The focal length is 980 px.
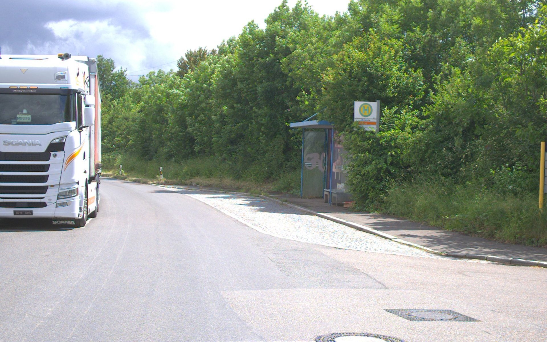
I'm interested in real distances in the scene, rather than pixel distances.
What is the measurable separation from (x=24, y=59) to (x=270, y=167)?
87.6ft

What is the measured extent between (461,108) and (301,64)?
60.6 feet

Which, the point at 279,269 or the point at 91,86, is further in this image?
the point at 91,86

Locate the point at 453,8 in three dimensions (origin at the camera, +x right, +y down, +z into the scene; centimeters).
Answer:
(608, -530, 3273)

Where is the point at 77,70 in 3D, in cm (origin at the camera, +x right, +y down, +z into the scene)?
(-432, -216, 2177)

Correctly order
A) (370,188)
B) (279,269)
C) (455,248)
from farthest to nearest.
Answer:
(370,188) > (455,248) > (279,269)

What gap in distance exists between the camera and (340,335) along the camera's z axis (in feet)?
29.3

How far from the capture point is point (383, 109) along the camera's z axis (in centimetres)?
3060

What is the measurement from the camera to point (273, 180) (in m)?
49.3

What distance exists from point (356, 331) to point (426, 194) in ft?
61.7

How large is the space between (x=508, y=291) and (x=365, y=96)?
1860 centimetres

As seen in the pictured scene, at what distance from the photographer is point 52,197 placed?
2143cm

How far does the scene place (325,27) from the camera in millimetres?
42266

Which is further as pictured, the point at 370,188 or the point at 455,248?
the point at 370,188

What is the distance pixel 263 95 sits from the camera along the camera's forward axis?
48047mm

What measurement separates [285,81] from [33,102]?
930 inches

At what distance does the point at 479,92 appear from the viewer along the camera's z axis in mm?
26981

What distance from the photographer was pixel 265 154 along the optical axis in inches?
2046

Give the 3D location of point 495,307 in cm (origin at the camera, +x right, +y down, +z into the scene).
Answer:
(260, 161, 1134)

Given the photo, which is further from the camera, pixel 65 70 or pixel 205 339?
pixel 65 70

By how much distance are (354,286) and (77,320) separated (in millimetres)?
4298

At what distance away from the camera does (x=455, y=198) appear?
26.7m

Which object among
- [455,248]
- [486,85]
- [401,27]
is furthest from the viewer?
[401,27]
